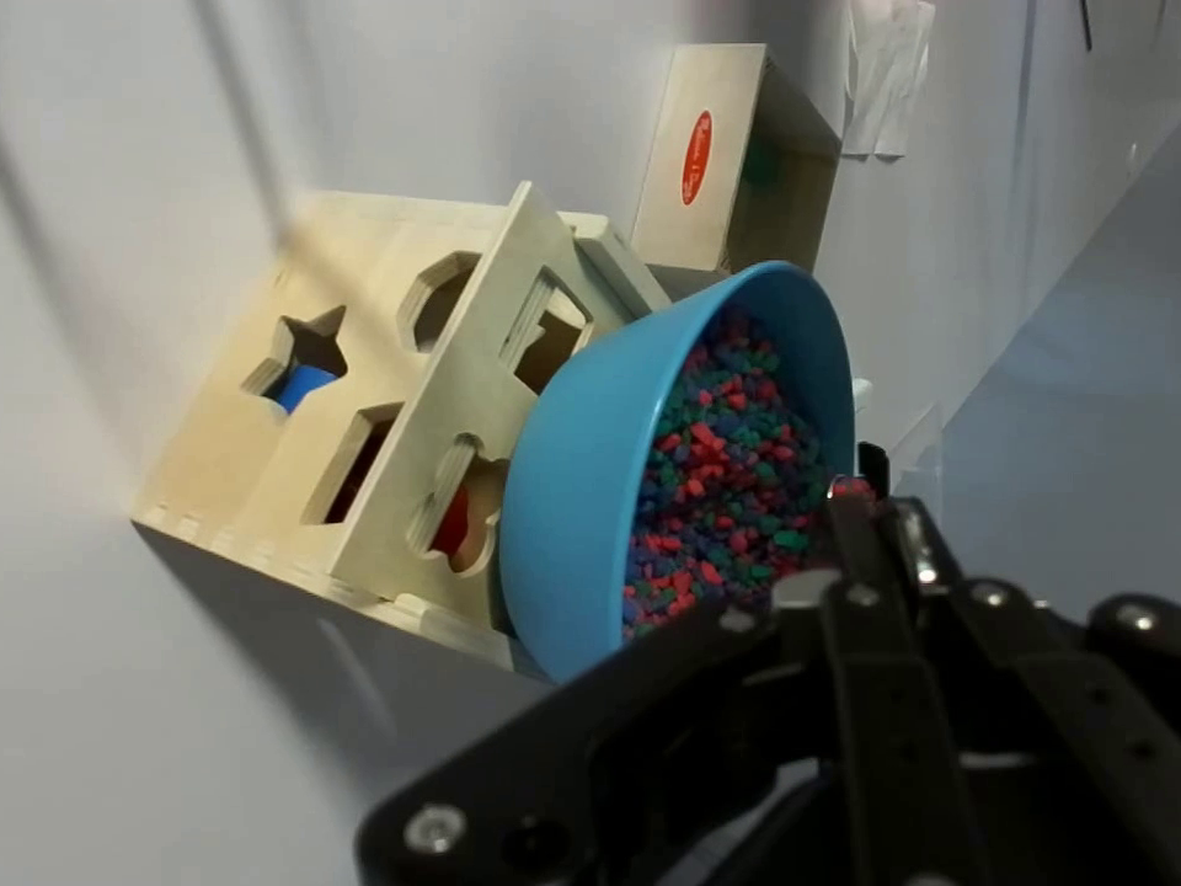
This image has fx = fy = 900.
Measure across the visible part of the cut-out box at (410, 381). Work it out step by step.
True size ≈ 13.8 cm
Opposite edges: (323, 597), (482, 204)
Size in pixels = √((482 − 323)² + (597 − 204)²) = 424 px
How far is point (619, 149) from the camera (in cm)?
50.2
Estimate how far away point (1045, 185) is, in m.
1.470
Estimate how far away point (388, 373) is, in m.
0.289
